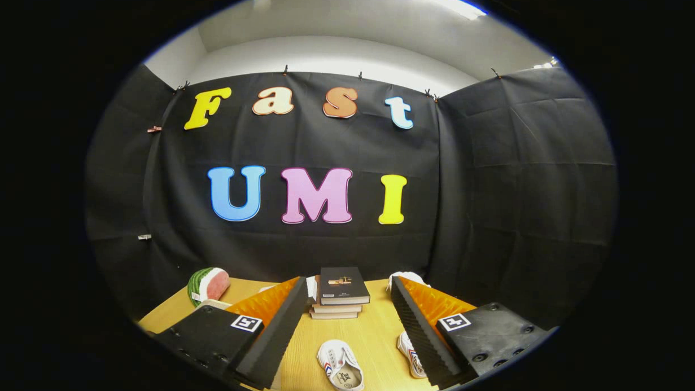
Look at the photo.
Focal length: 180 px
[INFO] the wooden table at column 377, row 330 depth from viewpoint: 42.5 centimeters
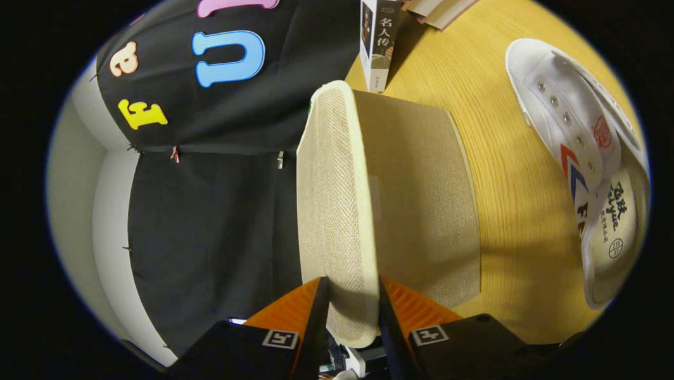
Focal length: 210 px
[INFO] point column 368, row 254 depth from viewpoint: 11.9 centimeters
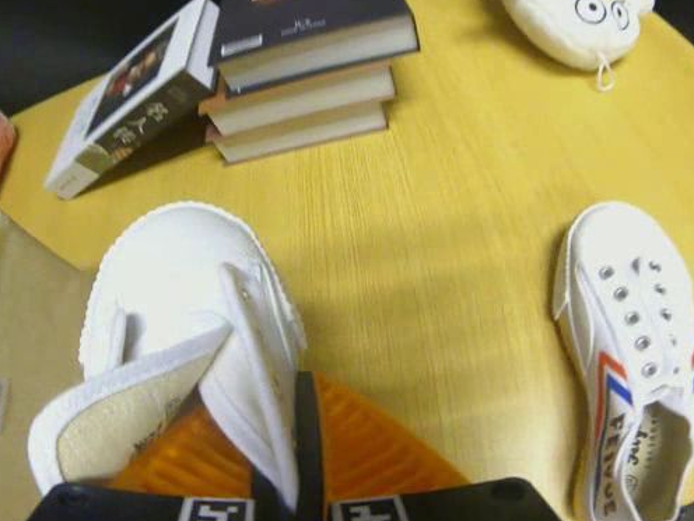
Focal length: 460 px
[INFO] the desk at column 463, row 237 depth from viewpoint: 33.6 centimeters
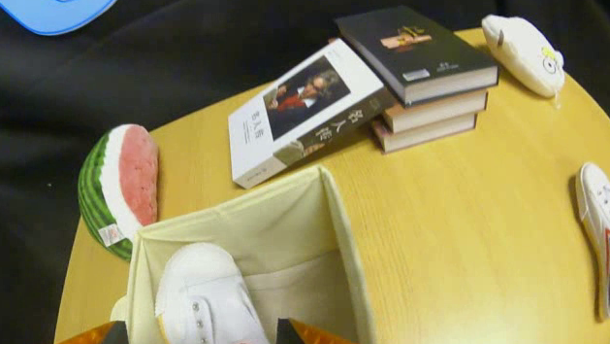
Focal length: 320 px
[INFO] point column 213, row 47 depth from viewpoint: 65.6 centimeters
